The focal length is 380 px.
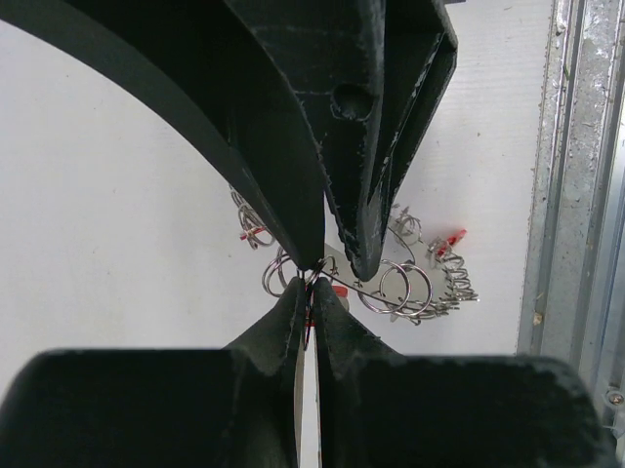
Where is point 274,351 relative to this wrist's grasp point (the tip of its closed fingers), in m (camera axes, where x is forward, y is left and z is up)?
(-0.072, 0.008, -0.005)

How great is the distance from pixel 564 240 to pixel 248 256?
0.857ft

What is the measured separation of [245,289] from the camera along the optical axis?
0.37 metres

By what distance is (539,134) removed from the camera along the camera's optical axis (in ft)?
0.90

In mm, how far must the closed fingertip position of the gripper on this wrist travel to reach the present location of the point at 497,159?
207

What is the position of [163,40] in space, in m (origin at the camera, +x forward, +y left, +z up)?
(0.075, 0.029, 0.039)

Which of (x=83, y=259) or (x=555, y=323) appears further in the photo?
(x=83, y=259)

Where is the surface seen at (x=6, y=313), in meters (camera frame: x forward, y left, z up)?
(0.458, 0.371, -0.092)

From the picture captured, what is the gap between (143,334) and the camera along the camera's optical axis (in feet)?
1.36

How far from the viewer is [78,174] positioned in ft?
1.24

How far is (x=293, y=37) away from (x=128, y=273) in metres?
0.39

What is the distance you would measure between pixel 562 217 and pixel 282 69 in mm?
292

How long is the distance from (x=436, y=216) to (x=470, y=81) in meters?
0.10

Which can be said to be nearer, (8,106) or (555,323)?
(555,323)

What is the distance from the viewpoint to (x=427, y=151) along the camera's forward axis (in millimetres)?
294

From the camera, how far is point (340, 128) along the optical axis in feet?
0.26

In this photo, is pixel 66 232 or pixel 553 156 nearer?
pixel 553 156

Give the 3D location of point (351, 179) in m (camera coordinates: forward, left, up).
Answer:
(0.092, -0.009, 0.014)

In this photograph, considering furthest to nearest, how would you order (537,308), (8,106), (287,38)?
1. (8,106)
2. (537,308)
3. (287,38)

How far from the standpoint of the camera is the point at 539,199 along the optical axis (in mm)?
286

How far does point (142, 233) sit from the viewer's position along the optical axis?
379 mm

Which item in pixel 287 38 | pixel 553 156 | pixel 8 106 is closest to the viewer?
pixel 287 38

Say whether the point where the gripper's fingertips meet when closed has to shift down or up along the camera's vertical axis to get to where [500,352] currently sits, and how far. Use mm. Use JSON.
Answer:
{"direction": "down", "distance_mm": 79}

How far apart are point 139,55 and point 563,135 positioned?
0.29 m

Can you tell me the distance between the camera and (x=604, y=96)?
260 mm

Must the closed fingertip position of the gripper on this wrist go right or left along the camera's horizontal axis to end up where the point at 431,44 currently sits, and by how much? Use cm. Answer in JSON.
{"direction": "right", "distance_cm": 3.1}

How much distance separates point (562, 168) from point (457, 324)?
146 mm
